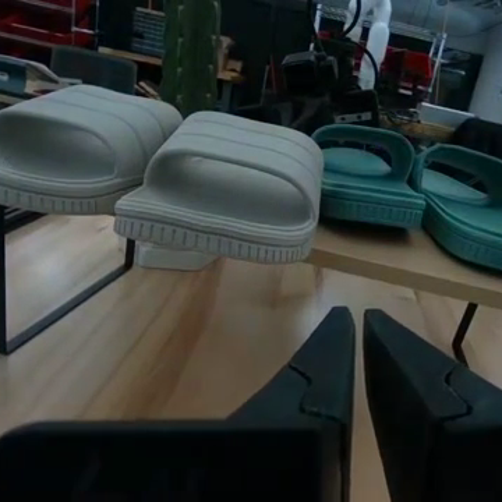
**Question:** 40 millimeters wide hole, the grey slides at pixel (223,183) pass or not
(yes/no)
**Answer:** No.

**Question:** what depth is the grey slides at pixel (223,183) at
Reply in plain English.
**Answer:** The camera is 255 millimeters from the grey slides at pixel (223,183).

